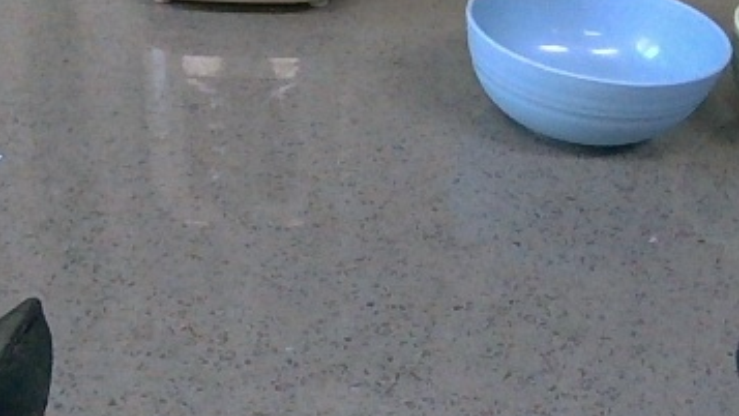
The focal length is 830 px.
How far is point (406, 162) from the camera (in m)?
0.41
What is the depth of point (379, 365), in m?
0.30
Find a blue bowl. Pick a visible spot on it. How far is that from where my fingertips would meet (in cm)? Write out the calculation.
Where the fingertips would meet: at (382, 331), depth ≈ 10.2 cm
Blue bowl: at (593, 61), depth ≈ 48.0 cm
Forward = object depth - fingertip depth = 48.0 - 10.2 = 37.8 cm
Right of the fingertips ≈ 15.6 cm
Down from the fingertips ≈ -7.7 cm
Straight-line distance = sqrt(forward^2 + right^2 + down^2) = sqrt(37.8^2 + 15.6^2 + (-7.7)^2) = 41.6 cm
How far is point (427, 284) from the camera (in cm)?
33.8
